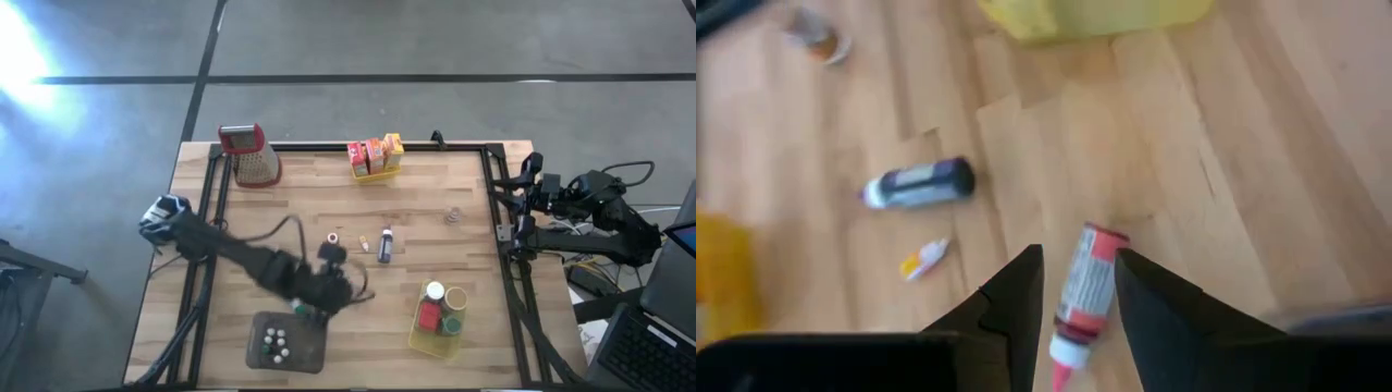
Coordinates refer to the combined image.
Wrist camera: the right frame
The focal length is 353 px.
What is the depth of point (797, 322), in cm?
35.0
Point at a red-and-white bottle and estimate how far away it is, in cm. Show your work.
Pixel: (1084, 294)
Endpoints: (1058, 302), (1106, 318)
Apparent size = sqrt((1106 - 1058)^2 + (318 - 302)^2) = 51 px
Actual size: about 3.4 cm
Depth = focal length * actual size / apparent size = 353 * 3.4 / 51 = 23.5 cm
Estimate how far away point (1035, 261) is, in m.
0.094
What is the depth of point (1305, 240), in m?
0.231
